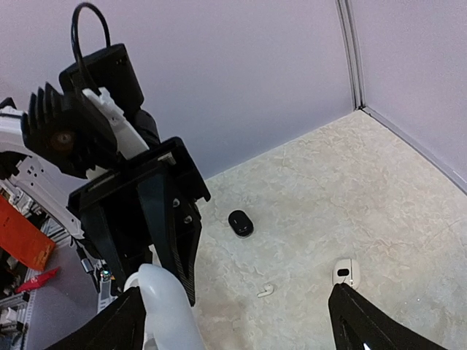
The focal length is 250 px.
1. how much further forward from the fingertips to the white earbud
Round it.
approx. 21 cm
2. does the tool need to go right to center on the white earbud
yep
